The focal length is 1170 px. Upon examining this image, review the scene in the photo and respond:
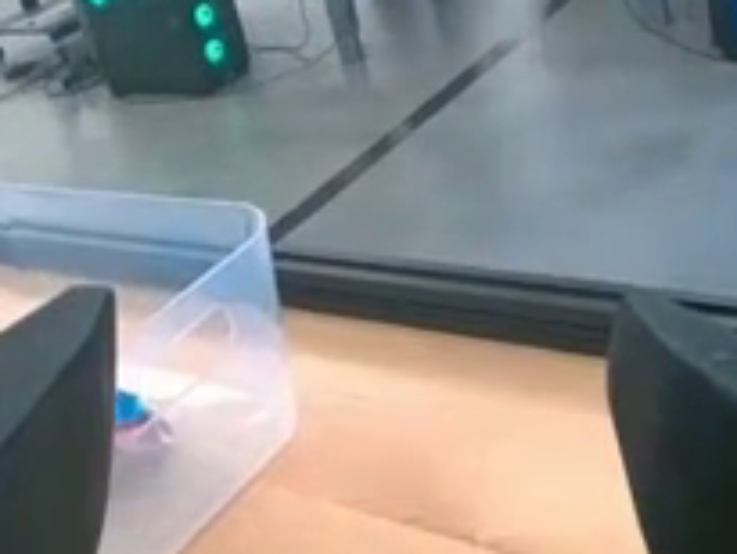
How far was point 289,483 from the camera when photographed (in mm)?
409

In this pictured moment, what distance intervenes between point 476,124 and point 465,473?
8.520ft

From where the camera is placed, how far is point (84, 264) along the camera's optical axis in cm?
52.1

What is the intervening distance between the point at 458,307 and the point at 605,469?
10.9 cm

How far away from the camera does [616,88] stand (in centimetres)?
295.7

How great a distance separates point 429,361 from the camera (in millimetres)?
459

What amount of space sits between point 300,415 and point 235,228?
0.247 ft

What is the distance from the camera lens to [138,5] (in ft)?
11.302

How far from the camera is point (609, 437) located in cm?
39.7

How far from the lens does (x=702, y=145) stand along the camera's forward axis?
101.08 inches

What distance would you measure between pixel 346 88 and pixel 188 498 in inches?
119.95

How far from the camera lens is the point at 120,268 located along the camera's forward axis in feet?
1.646

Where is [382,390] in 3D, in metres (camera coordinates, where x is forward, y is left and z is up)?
(0.448, -0.004, -0.042)

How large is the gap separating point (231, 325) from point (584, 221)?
80.91 inches

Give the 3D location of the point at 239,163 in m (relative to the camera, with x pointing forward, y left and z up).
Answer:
(3.046, 0.351, 0.304)

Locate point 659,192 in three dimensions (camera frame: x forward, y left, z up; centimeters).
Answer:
(243.2, -58.6, 17.9)

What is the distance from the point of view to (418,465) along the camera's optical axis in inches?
15.86
